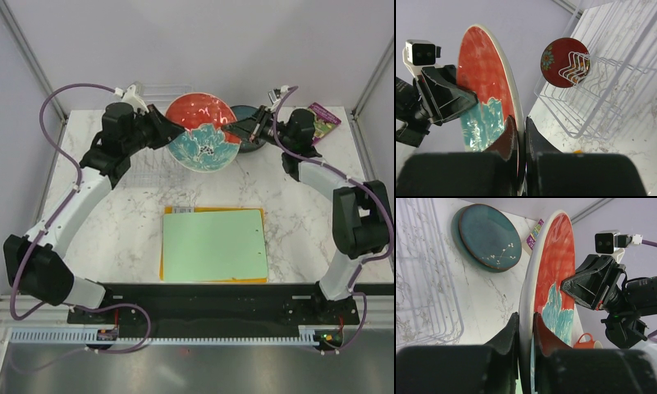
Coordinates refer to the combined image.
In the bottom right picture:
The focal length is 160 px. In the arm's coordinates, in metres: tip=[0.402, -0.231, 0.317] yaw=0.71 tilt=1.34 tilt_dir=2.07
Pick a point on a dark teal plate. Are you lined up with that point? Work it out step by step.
Dark teal plate: at (487, 236)
Where the gripper would land if lowered straight down: (441, 343)
Offset right in the image ≈ 0.068 m
Offset up in the image ≈ 0.324 m
Image right, in the arm's axes = (cos(yaw), sin(yaw)) = (cos(0.71), sin(0.71)) = (0.758, 0.652)
Image up, in the arm's axes = (-sin(yaw), cos(yaw)) = (-0.652, 0.758)
Move = offset right × image right + offset up × image up = 0.068 × (0.758, 0.652) + 0.324 × (-0.652, 0.758) = (-0.160, 0.290) m
New position = tip + move = (0.402, -0.231) + (-0.160, 0.290) = (0.242, 0.059) m
Length of the move = √((-0.160)² + 0.290²) = 0.331 m
Lined up (within 0.02 m)? 0.331 ≥ 0.02, so no
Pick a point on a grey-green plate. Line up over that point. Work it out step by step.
Grey-green plate: at (457, 230)
Where the gripper would land if lowered straight down: (441, 343)
Offset right in the image ≈ -0.022 m, ignoring height (the point only appears right of the landing spot because of the viewpoint)
Offset up in the image ≈ 0.288 m
Image right, in the arm's axes = (cos(yaw), sin(yaw)) = (cos(0.71), sin(0.71)) = (0.758, 0.652)
Image up, in the arm's axes = (-sin(yaw), cos(yaw)) = (-0.652, 0.758)
Move = offset right × image right + offset up × image up = -0.022 × (0.758, 0.652) + 0.288 × (-0.652, 0.758) = (-0.204, 0.204) m
New position = tip + move = (0.402, -0.231) + (-0.204, 0.204) = (0.198, -0.027) m
Length of the move = √((-0.204)² + 0.204²) = 0.288 m
Lined up before the move (within 0.02 m)? 0.288 ≥ 0.02, so no
